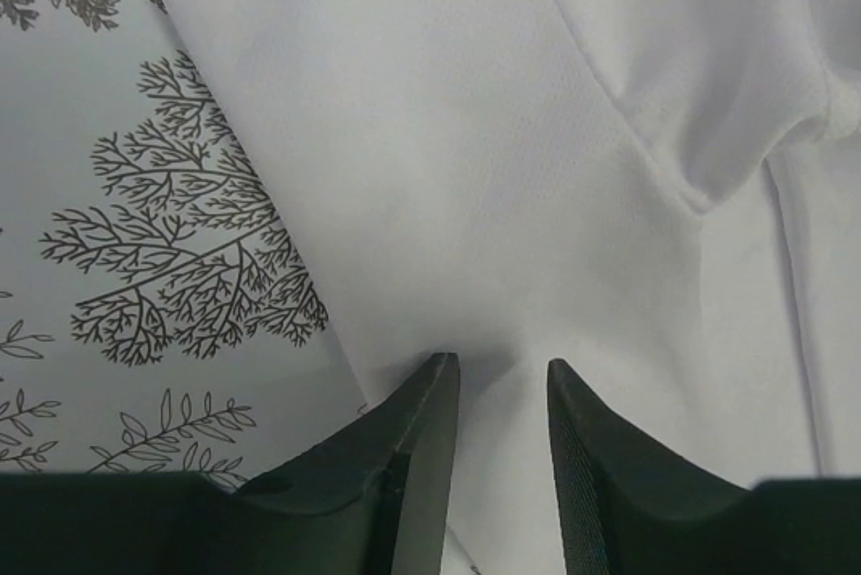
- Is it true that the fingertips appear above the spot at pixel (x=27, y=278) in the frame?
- No
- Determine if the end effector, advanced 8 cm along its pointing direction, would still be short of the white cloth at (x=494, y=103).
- No
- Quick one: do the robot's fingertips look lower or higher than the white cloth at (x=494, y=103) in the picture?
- Lower
